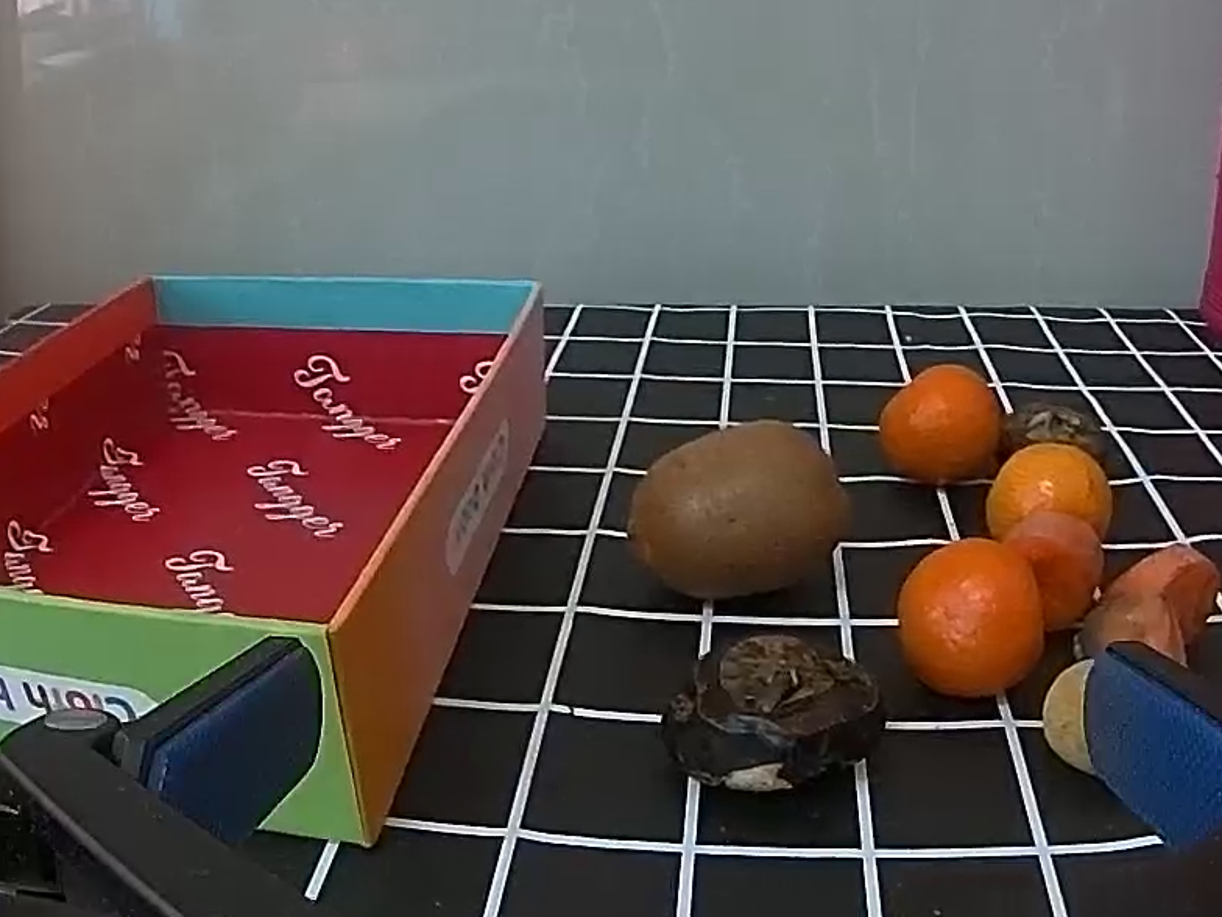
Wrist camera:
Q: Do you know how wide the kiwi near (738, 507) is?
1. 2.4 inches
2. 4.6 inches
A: 1. 2.4 inches
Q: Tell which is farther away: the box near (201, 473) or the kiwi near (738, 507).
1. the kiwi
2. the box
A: 2. the box
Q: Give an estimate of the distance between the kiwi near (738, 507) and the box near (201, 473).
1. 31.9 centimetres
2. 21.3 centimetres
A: 2. 21.3 centimetres
